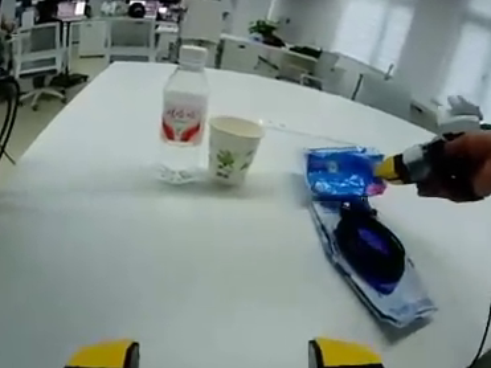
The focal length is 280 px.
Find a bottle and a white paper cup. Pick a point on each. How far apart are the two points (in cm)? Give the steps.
Bottle: at (183, 113), depth ≈ 30.2 cm
White paper cup: at (233, 137), depth ≈ 33.2 cm
Difference in the image plane ≈ 6.2 cm
Depth difference = 33.2 - 30.2 = 3.0 cm
Distance = √(difference in the image plane² + depth difference²) = √(6.2² + 3.0²) = 6.9 cm
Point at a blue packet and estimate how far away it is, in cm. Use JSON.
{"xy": [339, 172], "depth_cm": 38.8}
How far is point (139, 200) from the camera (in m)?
0.33
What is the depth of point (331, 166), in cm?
38.9
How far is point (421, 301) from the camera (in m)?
0.27
